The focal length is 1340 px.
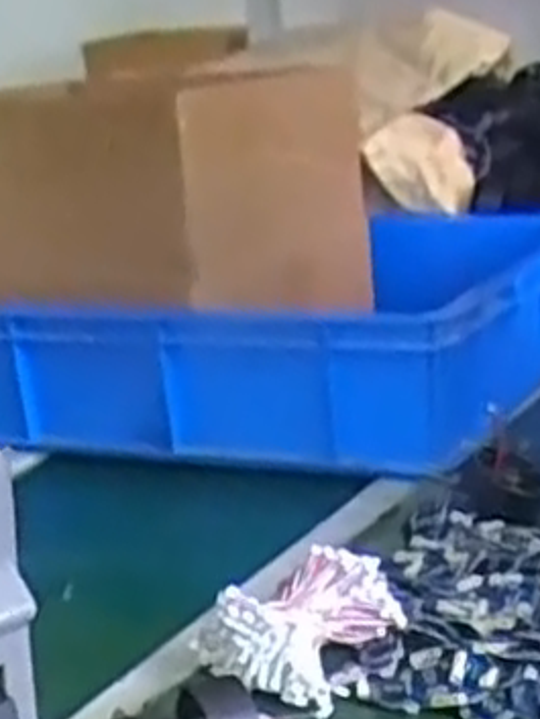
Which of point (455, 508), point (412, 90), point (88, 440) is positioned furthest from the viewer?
point (412, 90)

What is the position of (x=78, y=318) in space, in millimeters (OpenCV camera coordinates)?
(-147, -30, 1038)

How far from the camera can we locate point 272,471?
1.015m

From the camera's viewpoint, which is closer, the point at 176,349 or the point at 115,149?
the point at 176,349

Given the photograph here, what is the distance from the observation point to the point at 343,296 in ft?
4.164

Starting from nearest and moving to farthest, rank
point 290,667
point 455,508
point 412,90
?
point 290,667 < point 455,508 < point 412,90

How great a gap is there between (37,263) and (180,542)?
363mm

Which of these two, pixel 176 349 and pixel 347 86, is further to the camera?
pixel 347 86

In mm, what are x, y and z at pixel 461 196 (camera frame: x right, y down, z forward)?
(187, -157, 1343)

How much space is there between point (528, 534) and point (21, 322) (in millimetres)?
467

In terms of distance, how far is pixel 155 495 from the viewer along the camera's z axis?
103.0 cm

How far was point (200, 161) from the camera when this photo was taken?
3.601 feet

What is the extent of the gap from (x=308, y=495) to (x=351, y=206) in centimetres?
35.4

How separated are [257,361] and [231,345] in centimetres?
2.3

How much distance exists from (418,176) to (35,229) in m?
0.376

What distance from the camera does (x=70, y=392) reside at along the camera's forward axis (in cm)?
107.5

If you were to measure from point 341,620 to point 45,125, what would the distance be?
0.600 m

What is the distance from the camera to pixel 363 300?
49.89 inches

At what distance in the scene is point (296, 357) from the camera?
0.960m

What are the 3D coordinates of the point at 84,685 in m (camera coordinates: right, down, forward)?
(-0.140, 0.244, 0.982)

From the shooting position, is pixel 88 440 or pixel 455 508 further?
pixel 88 440

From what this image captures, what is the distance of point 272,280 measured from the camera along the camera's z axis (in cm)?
120.7

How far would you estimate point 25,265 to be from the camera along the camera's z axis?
1254 mm
